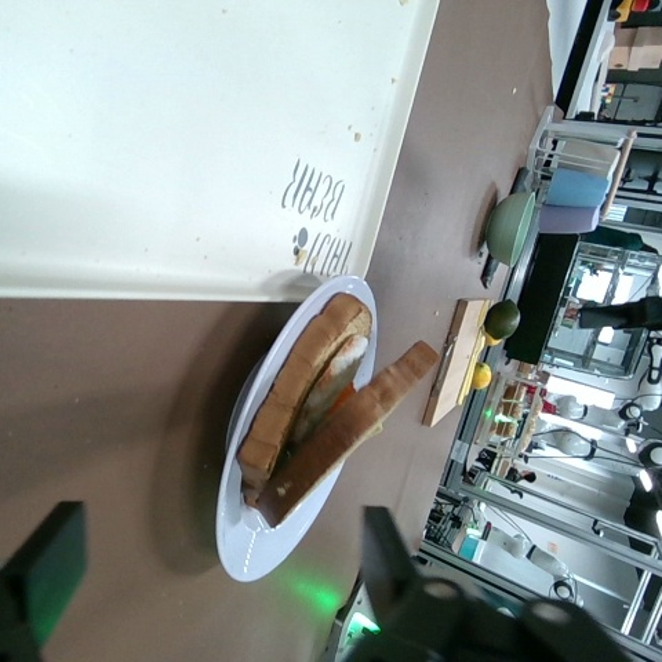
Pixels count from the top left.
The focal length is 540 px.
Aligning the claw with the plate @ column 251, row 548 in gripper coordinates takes 6 mm right and 97 mm down.
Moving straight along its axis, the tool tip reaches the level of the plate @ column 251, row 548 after 188 mm.
